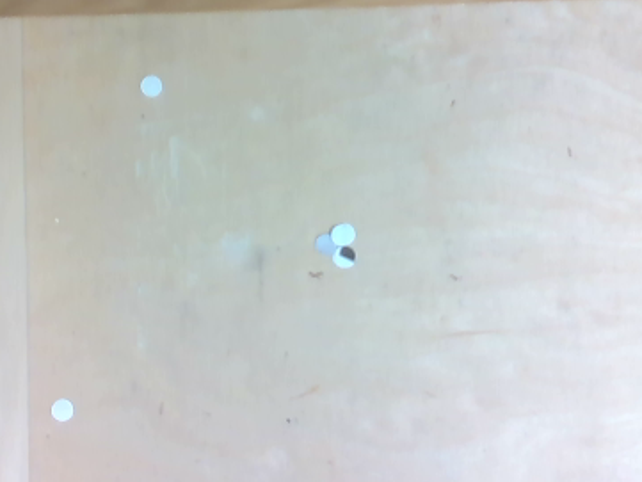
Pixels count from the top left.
Q1. please estimate depth for pixel <470, 57>
A1. 39.6 centimeters

Q2. What distance is pixel <571, 296> from the camera at?
A2. 40.1 centimeters

Q3. Give the depth of pixel <545, 84> relative to the camera.
A3. 39.8 centimeters

Q4. What's the z-distance of pixel <34, 463> from the camera?
A4. 39.0 centimeters

Q5. Would you say pixel <559, 169> sits under 30 centimeters away from the camera? Yes or no?
A5. No

Q6. Estimate the real-world distance between pixel <548, 381> and pixel <34, 463>.
A6. 18.7 centimeters

Q7. From this vantage point, how far off is pixel <548, 381>?
A7. 40.2 centimeters

